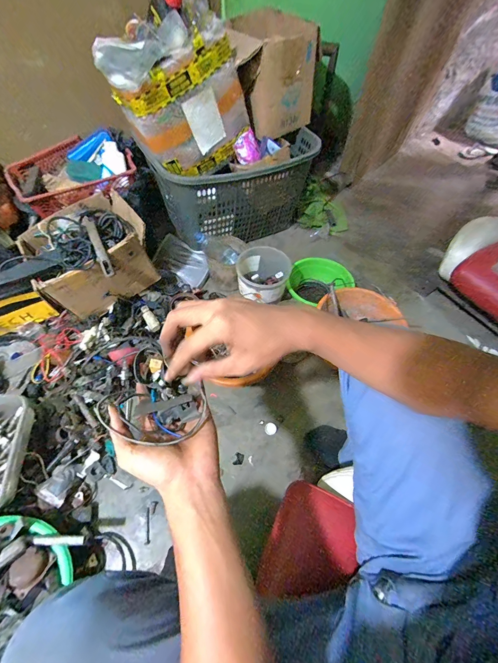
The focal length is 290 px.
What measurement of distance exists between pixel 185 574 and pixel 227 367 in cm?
18.8

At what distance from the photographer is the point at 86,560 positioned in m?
0.61

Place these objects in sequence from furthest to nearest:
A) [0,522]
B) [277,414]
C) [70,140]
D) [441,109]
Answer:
1. [441,109]
2. [70,140]
3. [277,414]
4. [0,522]

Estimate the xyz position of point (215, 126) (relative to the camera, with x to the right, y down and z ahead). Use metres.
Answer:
(-0.099, -0.603, 0.841)

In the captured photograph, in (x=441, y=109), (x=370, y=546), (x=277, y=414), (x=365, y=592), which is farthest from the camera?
(x=441, y=109)

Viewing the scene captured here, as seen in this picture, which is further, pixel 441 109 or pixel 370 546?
pixel 441 109

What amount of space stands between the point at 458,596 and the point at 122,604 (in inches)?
15.18

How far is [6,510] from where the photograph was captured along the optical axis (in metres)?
0.60

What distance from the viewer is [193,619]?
0.808ft

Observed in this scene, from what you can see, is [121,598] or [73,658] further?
[121,598]

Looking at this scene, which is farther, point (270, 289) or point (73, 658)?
point (270, 289)

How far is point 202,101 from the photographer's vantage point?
0.77 m

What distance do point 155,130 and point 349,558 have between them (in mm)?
1027

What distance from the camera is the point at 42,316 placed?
908 mm

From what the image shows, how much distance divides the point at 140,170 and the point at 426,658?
1185 mm

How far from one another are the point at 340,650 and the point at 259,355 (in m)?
0.37

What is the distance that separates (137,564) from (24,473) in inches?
12.55

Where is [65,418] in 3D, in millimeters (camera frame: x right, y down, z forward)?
(-464, 219, 736)

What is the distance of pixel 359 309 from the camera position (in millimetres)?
888

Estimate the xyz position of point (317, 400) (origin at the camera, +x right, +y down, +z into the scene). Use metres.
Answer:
(0.188, 0.189, 0.801)

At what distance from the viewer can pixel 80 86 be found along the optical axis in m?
0.87

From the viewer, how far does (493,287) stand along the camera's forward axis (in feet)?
2.86

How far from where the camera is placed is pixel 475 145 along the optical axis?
72.56 inches
